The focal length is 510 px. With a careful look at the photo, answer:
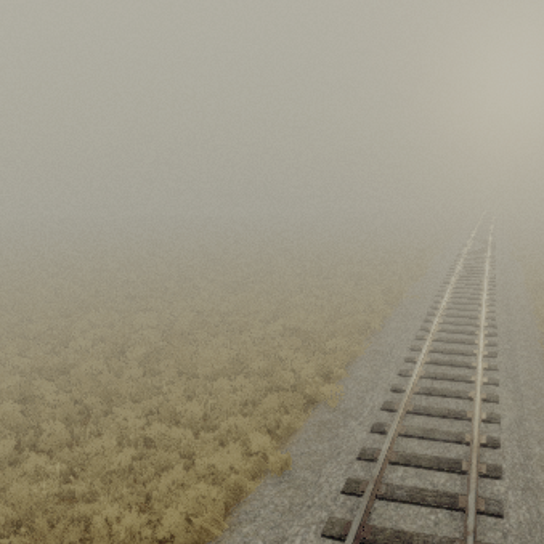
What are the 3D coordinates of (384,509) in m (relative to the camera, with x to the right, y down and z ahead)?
(1.67, 3.56, 7.08)

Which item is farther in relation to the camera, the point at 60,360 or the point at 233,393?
the point at 60,360

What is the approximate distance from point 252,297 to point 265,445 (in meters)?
13.4

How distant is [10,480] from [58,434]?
1.46m

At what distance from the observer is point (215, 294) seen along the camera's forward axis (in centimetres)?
2519

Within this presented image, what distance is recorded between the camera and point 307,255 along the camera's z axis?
35.0 metres

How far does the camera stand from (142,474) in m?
9.61

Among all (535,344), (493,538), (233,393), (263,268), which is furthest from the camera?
(263,268)

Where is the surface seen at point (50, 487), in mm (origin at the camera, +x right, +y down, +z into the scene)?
(-3482, 3452, 8323)

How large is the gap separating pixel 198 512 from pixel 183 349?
792 cm

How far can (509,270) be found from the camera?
28.5 m

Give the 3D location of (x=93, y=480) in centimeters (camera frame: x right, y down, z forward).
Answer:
(-316, 377, 930)

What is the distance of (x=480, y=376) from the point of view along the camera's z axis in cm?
1158

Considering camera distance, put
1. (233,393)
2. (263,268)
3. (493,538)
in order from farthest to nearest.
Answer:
(263,268), (233,393), (493,538)

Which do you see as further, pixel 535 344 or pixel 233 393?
pixel 535 344

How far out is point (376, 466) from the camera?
25.9 feet

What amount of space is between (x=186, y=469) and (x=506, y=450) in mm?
6090

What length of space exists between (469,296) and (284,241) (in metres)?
23.3

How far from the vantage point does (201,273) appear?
93.8 feet

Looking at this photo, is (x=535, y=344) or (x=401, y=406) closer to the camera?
(x=401, y=406)

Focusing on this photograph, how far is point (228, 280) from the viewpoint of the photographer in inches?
1068

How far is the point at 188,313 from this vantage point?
65.5 feet

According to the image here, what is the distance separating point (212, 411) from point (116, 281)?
57.2ft
